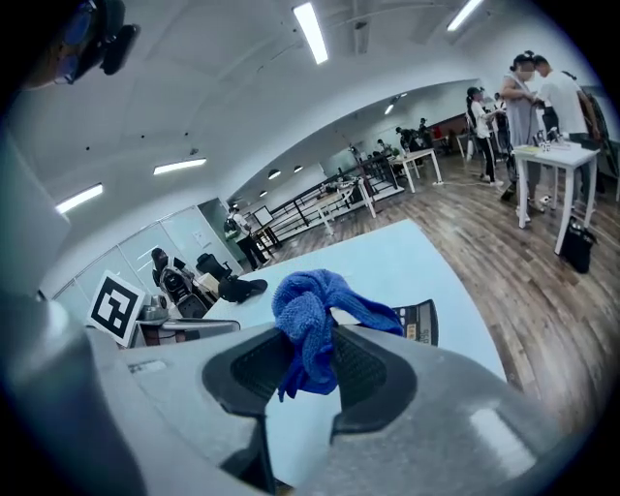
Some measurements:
the point at (201, 231) camera depth: 325.8 cm
3D distance between the calculator @ (420, 321) and the point at (209, 263): 385.2 cm
sensor-to-calculator @ (420, 321) distance: 20.8 cm
farther object (the point at (209, 263) | the point at (423, 236)): The point at (209, 263)
the point at (447, 237) distance to camera: 126.8 cm
distance from the point at (342, 258) to the point at (423, 236): 31.1 cm
the point at (316, 235) vs the point at (263, 312) nearer: The point at (263, 312)
the point at (263, 312) ↔ the point at (316, 235) distance: 293.0 cm
